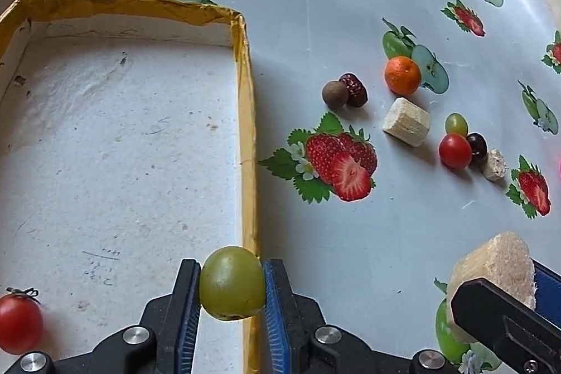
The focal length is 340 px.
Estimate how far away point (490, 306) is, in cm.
8.6
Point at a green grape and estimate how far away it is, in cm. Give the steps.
Pixel: (230, 284)
Edge pixels: (230, 246), (233, 319)
Apparent size = sqrt((233 - 230)^2 + (319 - 246)^2) = 73 px
Real size ≈ 2.5 cm
Depth = focal length * real size / apparent size = 340 * 2.5 / 73 = 11.6 cm
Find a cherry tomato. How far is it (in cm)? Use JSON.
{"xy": [17, 320], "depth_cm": 13.7}
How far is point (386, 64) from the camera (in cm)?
29.6
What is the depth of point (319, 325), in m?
0.09
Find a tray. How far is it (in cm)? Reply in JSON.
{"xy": [91, 156], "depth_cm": 20.9}
